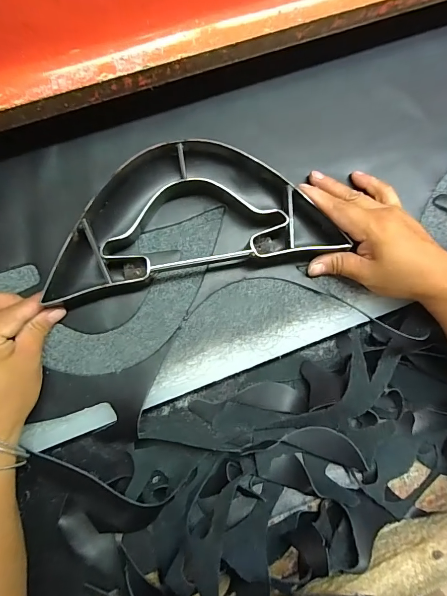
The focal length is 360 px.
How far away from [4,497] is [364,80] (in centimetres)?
51.3

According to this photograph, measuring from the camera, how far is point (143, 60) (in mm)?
292

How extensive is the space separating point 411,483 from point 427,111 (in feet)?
1.277

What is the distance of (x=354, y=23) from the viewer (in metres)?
0.332

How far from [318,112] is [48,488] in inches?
18.63

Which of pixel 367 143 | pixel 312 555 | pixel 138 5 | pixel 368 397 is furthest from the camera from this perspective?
pixel 367 143

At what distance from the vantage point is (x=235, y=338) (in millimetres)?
344

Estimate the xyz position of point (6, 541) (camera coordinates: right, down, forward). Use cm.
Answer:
(-15.5, 17.5, 25.8)

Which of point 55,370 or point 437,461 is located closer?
point 55,370

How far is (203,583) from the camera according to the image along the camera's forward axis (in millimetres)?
290

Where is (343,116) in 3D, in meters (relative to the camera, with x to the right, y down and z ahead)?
(0.129, -0.195, 0.388)

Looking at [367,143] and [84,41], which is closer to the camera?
[84,41]

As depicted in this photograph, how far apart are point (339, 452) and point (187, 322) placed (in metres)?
0.196

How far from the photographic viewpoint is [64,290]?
1.061 feet

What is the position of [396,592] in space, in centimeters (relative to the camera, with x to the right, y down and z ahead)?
(14.8, 25.3, 31.0)

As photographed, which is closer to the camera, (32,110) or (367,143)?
(32,110)

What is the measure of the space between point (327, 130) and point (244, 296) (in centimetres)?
20.2

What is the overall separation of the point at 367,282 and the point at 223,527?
249 mm

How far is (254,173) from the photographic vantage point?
355mm

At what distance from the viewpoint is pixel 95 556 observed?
32.0 cm

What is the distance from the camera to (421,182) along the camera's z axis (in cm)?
38.1

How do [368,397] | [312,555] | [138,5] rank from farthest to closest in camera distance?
[368,397] > [312,555] > [138,5]

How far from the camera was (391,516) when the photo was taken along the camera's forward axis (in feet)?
1.147
